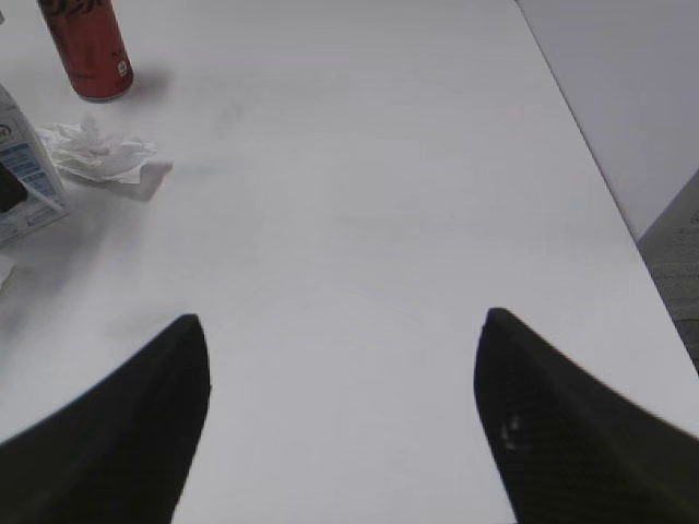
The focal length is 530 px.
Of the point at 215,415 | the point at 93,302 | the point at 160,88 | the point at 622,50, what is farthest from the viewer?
the point at 160,88

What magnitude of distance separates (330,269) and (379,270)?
3.9 centimetres

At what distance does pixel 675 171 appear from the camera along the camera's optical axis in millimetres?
422

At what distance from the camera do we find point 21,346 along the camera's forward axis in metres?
0.37

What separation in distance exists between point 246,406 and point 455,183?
268 millimetres

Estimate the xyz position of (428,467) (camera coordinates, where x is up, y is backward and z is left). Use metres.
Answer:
(-0.139, -0.333, -0.047)

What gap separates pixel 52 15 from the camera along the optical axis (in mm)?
471

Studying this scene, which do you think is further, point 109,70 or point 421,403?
point 109,70

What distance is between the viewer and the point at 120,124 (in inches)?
20.48

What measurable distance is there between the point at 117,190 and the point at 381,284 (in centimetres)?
24.3

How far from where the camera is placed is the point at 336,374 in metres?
0.37

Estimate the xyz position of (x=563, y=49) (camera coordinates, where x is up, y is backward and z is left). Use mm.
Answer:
(210, -589, -230)

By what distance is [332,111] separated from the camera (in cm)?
54.6

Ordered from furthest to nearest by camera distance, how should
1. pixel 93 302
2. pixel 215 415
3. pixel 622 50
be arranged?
pixel 622 50 > pixel 93 302 > pixel 215 415

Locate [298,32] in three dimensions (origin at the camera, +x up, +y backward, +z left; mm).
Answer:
(247, -633, 63)

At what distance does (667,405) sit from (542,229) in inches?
6.35

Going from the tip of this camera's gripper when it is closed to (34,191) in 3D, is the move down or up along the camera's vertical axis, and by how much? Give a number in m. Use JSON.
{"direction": "up", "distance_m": 0.064}

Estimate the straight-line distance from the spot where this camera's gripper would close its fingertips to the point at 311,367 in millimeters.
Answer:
258

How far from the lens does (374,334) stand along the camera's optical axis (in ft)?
1.28

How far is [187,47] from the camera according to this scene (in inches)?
23.81

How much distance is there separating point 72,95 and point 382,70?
32.2 cm

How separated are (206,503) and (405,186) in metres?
0.30

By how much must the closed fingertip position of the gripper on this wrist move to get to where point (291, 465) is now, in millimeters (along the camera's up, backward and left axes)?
(-111, -208, 36)

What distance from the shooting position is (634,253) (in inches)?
17.69

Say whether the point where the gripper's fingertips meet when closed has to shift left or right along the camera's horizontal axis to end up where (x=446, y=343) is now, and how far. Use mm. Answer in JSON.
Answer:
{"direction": "right", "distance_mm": 69}

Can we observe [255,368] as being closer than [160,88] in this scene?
Yes

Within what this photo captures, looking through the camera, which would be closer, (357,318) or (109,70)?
(357,318)
